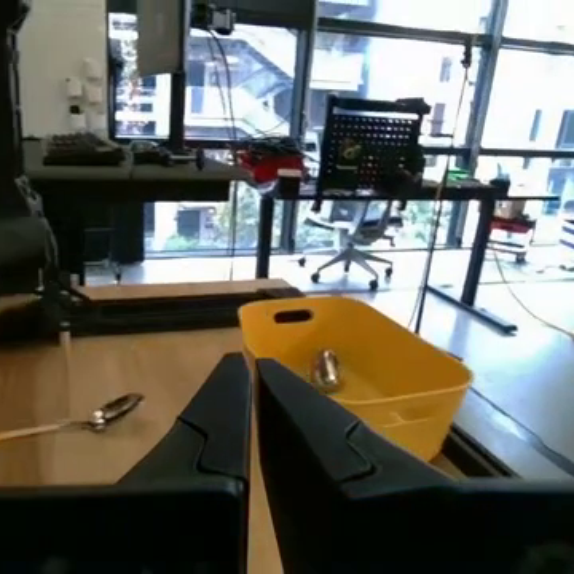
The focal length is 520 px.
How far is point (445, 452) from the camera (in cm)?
43.2
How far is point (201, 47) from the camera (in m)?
3.343
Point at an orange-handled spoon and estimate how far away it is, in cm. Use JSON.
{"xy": [117, 407], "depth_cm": 46.7}
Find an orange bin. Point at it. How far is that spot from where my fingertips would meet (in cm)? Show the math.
Where the fingertips would meet: pixel (263, 375), depth ≈ 10.9 cm
Orange bin: pixel (404, 380), depth ≈ 48.0 cm
Ahead = object depth - fingertip depth = 48.0 - 10.9 = 37.1 cm
Right of the fingertips ≈ 16.7 cm
Down from the fingertips ≈ 6.8 cm
Distance = √(ahead² + right² + down²) = √(37.1² + 16.7² + 6.8²) = 41.2 cm
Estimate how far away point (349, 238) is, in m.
3.506
